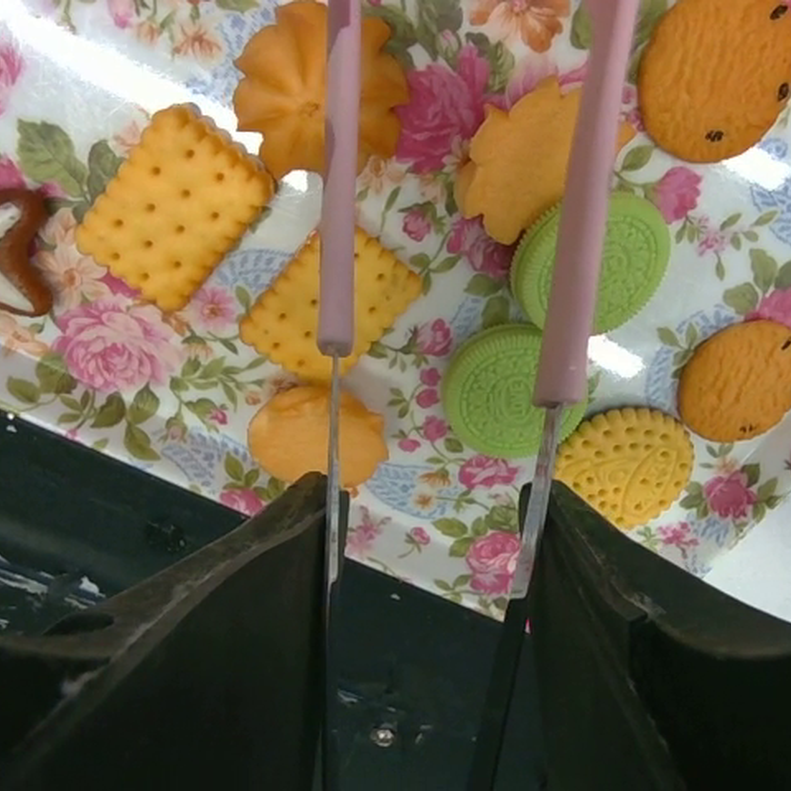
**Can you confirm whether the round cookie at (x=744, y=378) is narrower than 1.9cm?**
No.

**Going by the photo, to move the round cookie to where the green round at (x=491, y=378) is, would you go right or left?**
Left.

